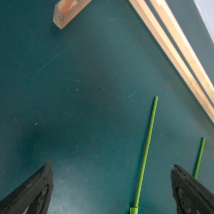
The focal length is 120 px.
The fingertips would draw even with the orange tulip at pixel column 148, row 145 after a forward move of 3.3 in.
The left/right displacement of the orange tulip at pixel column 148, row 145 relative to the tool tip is 2.3 in to the right.
